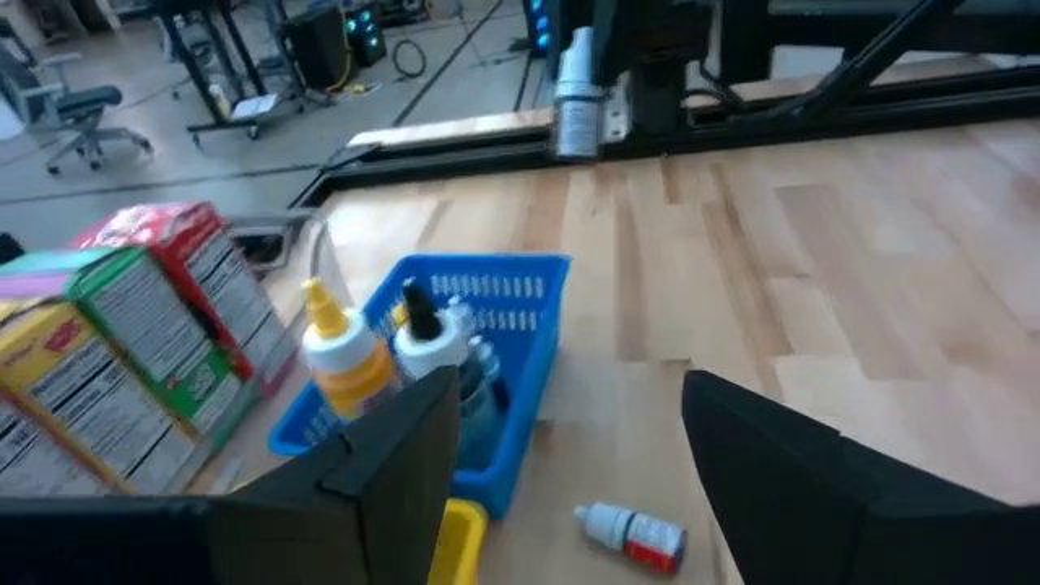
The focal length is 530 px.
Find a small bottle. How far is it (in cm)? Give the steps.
Location: (623, 528)
Endpoints: (576, 516), (683, 554)
Size in pixels = sqrt((683 - 576)**2 + (554 - 516)**2) = 114 px
Actual size ~ 4.7 cm
Depth = focal length * actual size / size in pixels = 530 * 4.7 / 114 = 21.9 cm
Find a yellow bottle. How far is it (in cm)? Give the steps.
Location: (345, 350)
Endpoints: (308, 365), (367, 327)
Size in pixels = sqrt((367 - 308)**2 + (365 - 327)**2) = 70 px
Actual size ~ 3.0 cm
Depth = focal length * actual size / size in pixels = 530 * 3.0 / 70 = 22.7 cm
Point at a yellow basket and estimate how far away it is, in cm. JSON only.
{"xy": [463, 525], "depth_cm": 19.3}
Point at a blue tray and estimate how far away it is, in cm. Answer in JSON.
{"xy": [507, 283], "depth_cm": 32.7}
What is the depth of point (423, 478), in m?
0.082
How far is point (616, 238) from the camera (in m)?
0.421
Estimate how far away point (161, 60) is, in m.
4.858
